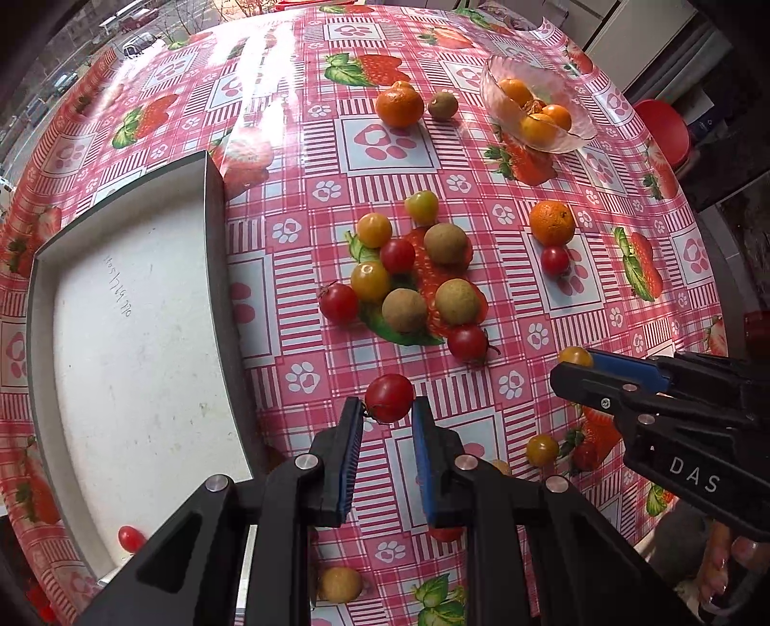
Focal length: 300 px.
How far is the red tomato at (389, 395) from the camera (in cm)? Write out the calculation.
Physical size: about 2.1 cm
Endpoints: (377, 422), (400, 374)
Apparent size = sqrt((400 - 377)^2 + (422 - 374)^2) = 53 px
Distance = focal length * physical size / apparent size = 300 * 2.1 / 53 = 11.9 cm
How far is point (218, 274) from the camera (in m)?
0.143
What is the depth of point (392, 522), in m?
0.153
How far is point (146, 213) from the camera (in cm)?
15.5
